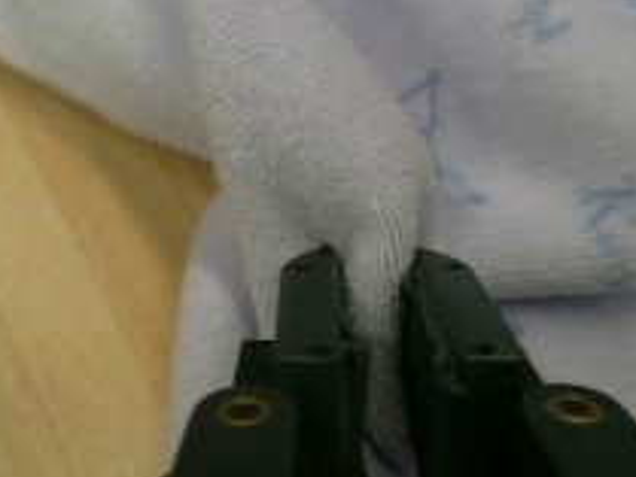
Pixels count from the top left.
the towel at column 585, row 123 observed depth (centimeters)	13
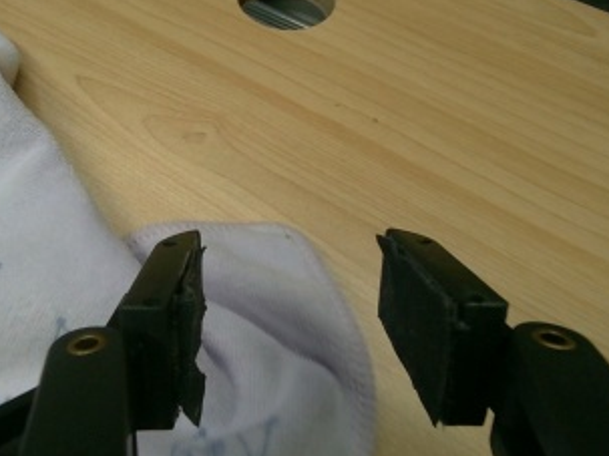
the towel at column 274, row 324 observed depth (centimeters)	14
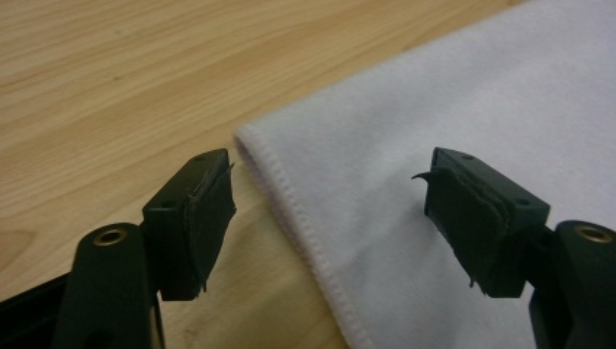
pixel column 105, row 297 observed depth (centimeters)	5
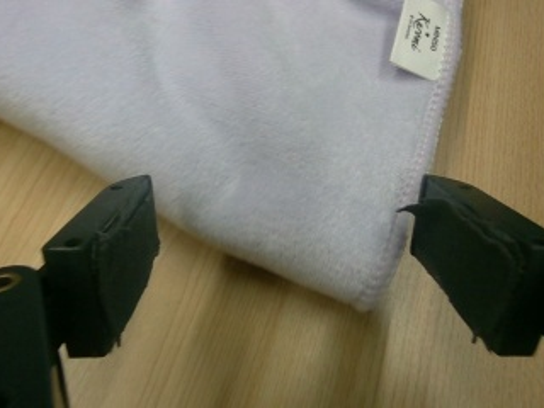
pixel column 240, row 235 observed depth (centimeters)	12
